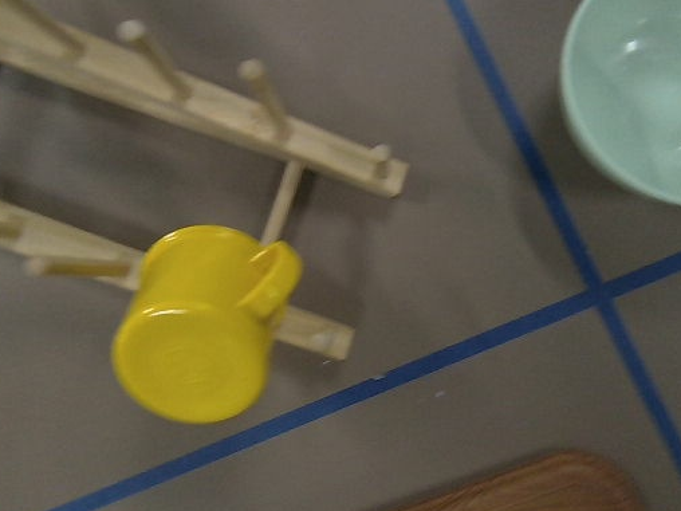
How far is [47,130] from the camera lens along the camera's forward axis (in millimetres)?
374

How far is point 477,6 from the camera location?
37.0cm

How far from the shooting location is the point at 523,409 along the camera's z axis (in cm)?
35.1

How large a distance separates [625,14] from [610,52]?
0.068 feet

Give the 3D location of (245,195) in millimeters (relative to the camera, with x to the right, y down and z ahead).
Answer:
(-56, -36, 366)

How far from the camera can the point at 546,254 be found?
35.5cm

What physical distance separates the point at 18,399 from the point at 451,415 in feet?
0.839

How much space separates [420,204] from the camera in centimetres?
36.1

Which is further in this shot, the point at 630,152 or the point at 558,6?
the point at 558,6

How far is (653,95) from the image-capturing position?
1.123 feet

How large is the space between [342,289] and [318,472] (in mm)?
105

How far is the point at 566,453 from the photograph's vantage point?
0.347m

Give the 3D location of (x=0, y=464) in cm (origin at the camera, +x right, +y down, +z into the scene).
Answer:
(-20.3, 12.5, 36.6)

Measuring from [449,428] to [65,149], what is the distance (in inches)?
11.05

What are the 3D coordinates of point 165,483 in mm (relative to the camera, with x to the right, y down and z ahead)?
(-102, 132, 360)

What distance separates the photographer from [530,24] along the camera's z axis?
14.47 inches

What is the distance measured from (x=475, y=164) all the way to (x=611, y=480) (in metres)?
0.189

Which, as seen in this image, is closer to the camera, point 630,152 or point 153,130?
point 630,152

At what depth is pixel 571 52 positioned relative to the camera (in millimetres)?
310

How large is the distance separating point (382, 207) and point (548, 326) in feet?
0.377
